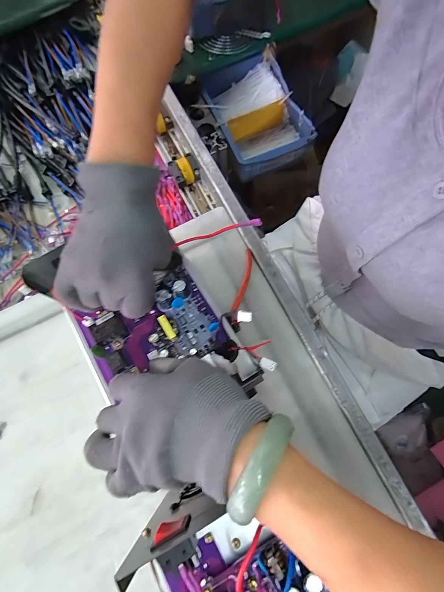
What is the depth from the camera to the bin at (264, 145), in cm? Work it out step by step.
Edges: (237, 62), (283, 167)
Actual size across the view: about 23.6 cm
Size in the image = sqrt((283 - 237)^2 + (167 - 62)^2) = 115 px
Focal length: about 300 px
Depth = focal length * actual size / size in the image = 300 * 23.6 / 115 = 61.6 cm
